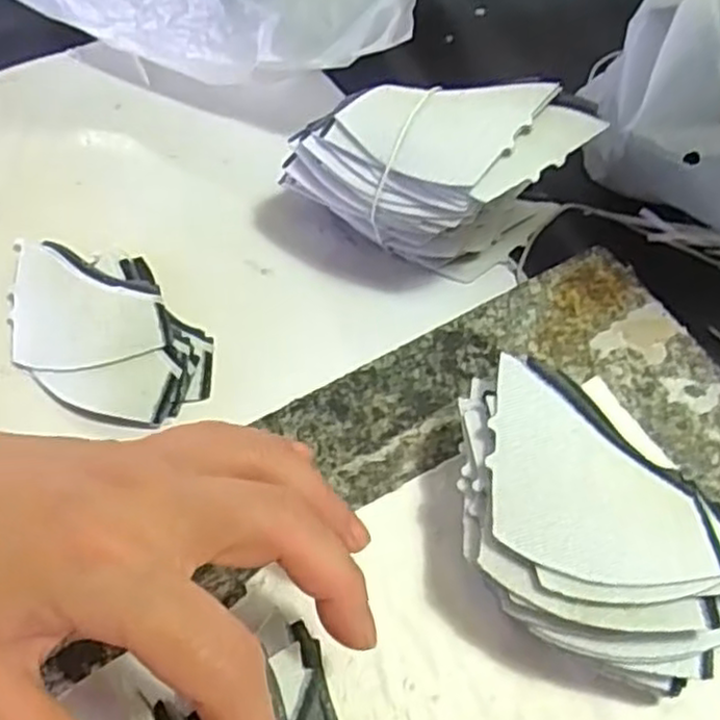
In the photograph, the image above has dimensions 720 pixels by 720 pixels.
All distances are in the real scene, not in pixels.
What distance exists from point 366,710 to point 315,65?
304mm

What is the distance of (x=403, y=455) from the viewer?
0.299m

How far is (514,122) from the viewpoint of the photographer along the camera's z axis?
31.4 centimetres

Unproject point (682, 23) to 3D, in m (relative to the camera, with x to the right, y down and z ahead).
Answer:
(0.131, -0.137, 0.302)

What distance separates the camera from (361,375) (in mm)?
317

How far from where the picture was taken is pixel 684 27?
0.992 feet

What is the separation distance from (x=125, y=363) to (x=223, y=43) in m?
0.188

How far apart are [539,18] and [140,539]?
44.8 centimetres

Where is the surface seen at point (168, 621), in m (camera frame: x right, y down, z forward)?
(-0.047, 0.064, 0.183)

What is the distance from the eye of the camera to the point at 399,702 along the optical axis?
254mm

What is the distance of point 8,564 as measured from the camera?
0.177 meters

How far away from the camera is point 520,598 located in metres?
0.235

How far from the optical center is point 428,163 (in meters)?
0.315

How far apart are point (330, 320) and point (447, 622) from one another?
15.9 cm

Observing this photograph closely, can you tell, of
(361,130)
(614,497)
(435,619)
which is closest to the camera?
(614,497)

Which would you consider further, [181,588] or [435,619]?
[435,619]

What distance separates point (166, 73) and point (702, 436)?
345 millimetres

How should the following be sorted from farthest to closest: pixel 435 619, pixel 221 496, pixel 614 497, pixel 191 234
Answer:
pixel 191 234, pixel 435 619, pixel 614 497, pixel 221 496

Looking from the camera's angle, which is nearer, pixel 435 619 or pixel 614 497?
pixel 614 497

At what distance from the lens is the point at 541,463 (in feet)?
0.805

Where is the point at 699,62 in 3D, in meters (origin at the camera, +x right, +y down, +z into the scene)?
(0.141, -0.123, 0.308)

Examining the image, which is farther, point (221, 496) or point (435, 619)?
point (435, 619)

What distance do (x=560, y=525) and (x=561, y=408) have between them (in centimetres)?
4.3
